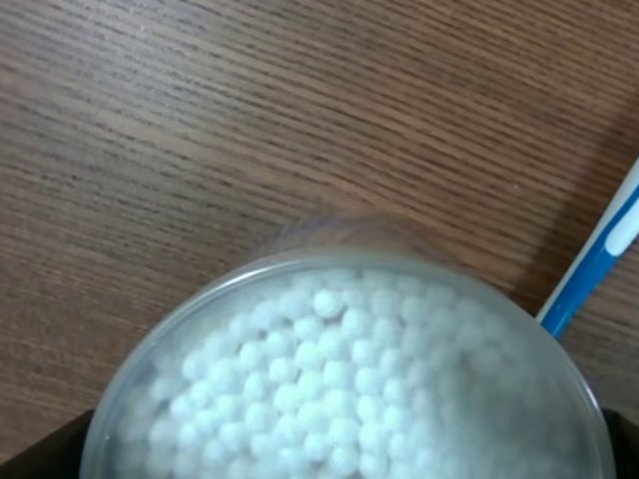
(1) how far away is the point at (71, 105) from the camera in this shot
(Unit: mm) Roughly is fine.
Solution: about 159 millimetres
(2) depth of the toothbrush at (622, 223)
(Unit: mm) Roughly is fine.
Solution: about 144 millimetres
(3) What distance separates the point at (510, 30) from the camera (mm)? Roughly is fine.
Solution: about 150 millimetres
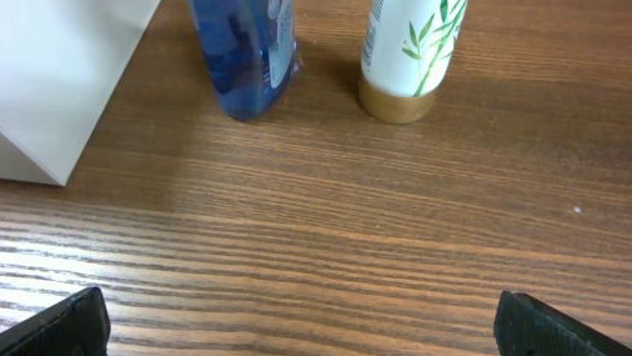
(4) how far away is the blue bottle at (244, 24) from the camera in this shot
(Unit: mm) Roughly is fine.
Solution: about 187 millimetres
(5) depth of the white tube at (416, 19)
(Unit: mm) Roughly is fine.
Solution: about 185 millimetres
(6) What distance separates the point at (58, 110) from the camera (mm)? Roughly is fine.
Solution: about 212 millimetres
